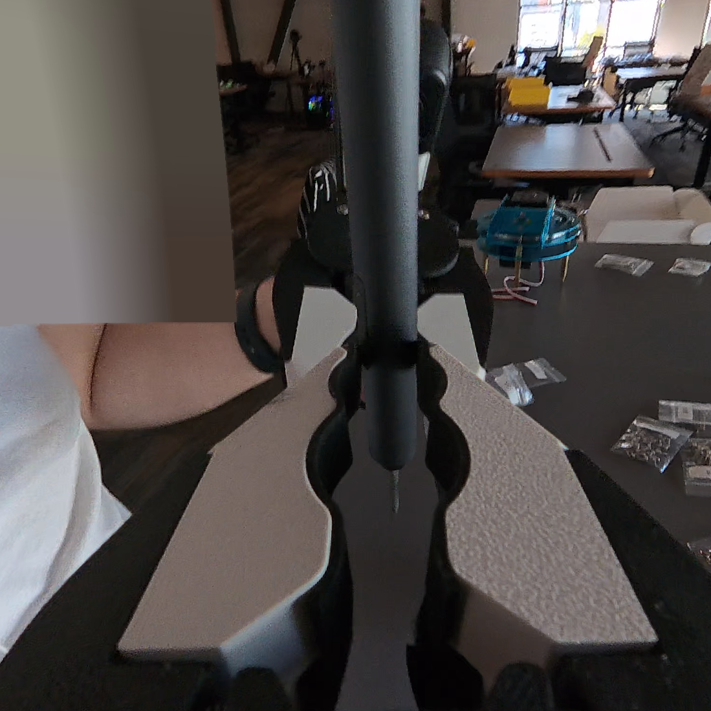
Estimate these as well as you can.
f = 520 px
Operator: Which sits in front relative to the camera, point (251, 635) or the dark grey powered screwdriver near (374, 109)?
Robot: Point (251, 635)
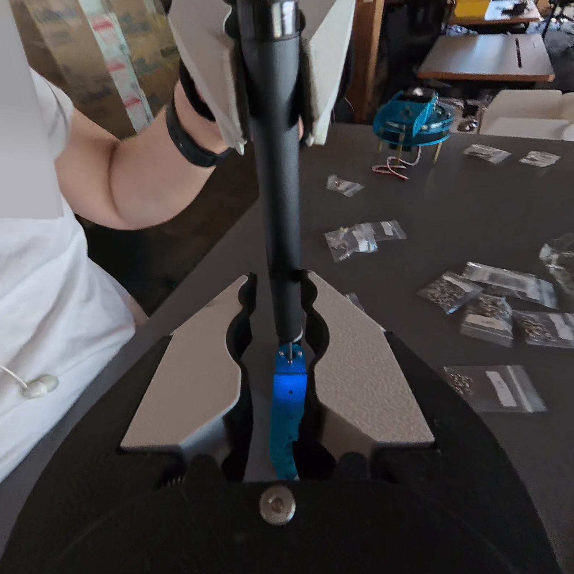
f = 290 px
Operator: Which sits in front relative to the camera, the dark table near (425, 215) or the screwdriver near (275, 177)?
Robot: The screwdriver
